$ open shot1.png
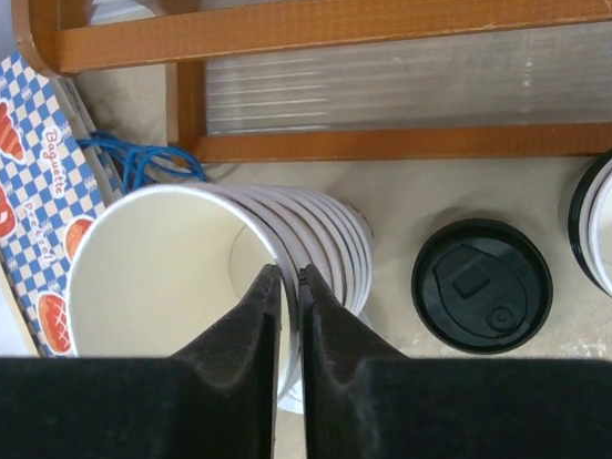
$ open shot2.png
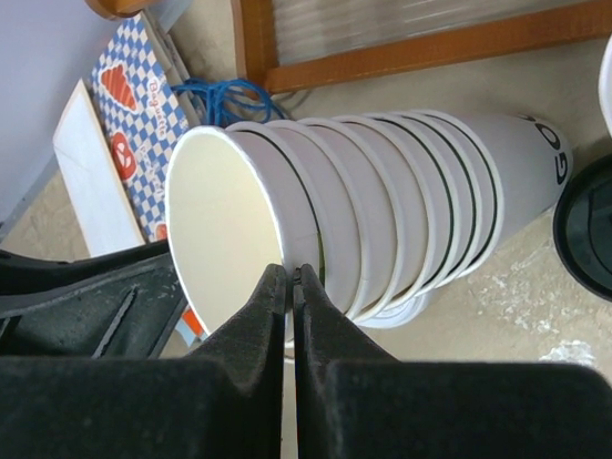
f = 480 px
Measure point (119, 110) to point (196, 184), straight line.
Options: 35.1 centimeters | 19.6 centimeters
35.1 centimeters
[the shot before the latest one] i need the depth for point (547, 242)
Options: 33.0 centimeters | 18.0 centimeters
33.0 centimeters
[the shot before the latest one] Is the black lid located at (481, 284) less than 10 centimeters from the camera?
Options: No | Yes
No
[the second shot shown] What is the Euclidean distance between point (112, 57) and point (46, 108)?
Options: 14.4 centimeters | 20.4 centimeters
14.4 centimeters
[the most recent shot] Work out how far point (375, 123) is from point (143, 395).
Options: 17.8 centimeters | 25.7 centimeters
17.8 centimeters
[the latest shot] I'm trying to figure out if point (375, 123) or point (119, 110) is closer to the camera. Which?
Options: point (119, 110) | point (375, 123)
point (375, 123)
